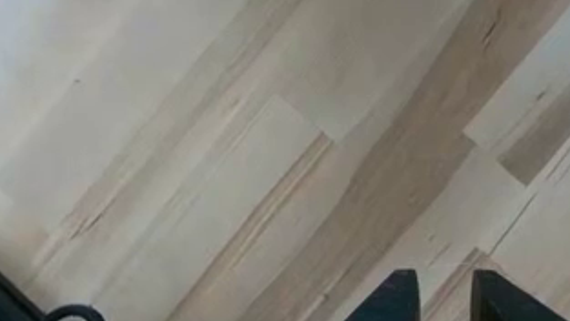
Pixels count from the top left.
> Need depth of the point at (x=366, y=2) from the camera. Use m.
The point at (x=366, y=2) sits about 0.312 meters away.
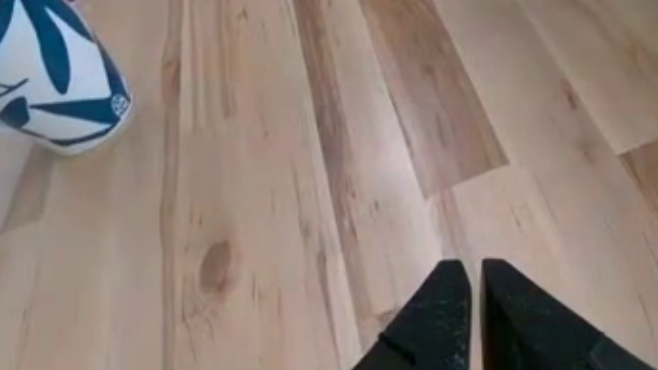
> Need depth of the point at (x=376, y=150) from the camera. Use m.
The point at (x=376, y=150) sits about 0.323 meters away.
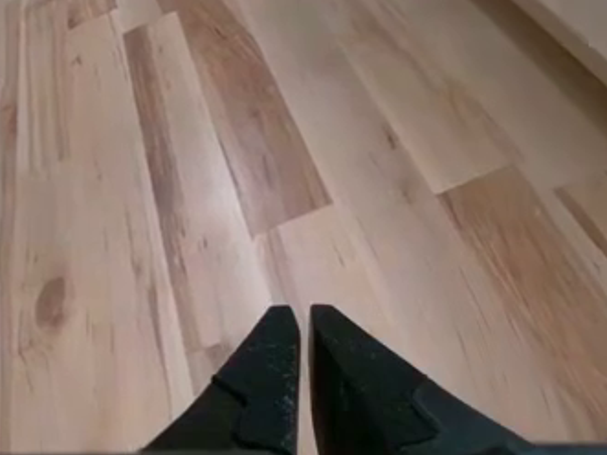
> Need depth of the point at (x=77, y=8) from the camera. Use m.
The point at (x=77, y=8) sits about 0.476 meters away.
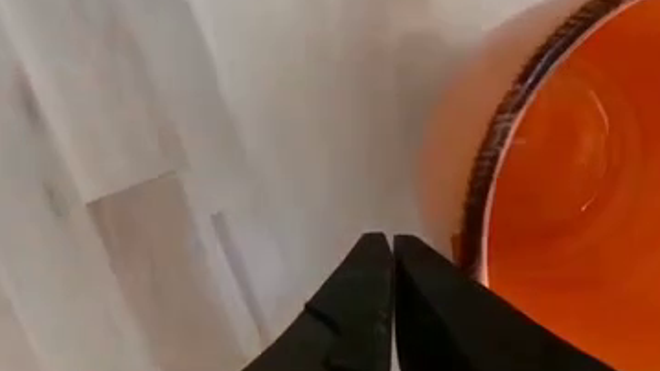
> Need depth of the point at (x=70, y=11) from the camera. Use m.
The point at (x=70, y=11) sits about 0.221 meters away.
